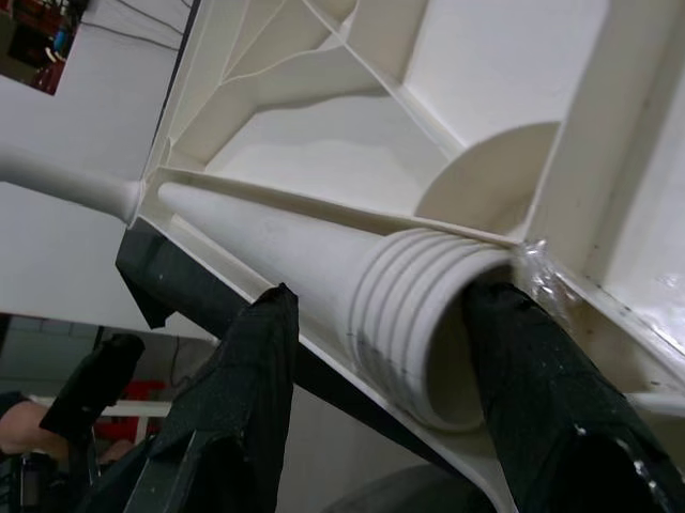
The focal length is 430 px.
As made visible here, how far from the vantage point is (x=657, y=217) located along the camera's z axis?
0.096 metres

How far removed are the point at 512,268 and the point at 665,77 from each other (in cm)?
6.3

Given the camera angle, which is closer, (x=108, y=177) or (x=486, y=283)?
(x=486, y=283)

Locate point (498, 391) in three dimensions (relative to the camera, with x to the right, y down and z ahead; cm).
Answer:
(2.8, 2.6, 7.8)

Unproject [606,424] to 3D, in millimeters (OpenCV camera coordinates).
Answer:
(36, 24, 59)

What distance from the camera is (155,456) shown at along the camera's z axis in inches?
2.34

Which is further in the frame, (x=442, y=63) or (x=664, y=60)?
(x=442, y=63)

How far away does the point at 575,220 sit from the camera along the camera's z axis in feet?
0.318

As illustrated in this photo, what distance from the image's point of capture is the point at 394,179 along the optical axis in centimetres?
15.4

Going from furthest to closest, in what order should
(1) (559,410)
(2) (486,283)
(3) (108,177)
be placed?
(3) (108,177)
(2) (486,283)
(1) (559,410)

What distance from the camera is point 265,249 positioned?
0.161 meters

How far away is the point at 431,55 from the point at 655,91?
79mm

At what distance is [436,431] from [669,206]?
7.2cm

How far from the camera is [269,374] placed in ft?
0.237

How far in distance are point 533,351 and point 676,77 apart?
0.266 ft

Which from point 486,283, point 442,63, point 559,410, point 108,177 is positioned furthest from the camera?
point 108,177

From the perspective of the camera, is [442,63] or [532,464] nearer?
[532,464]

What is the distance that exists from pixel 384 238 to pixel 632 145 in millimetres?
64

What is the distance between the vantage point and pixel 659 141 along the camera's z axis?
101 millimetres

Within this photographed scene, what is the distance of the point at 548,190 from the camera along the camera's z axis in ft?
0.301

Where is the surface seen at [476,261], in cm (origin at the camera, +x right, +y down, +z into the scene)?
(2.8, 0.2, 8.9)

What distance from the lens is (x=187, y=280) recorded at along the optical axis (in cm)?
32.0
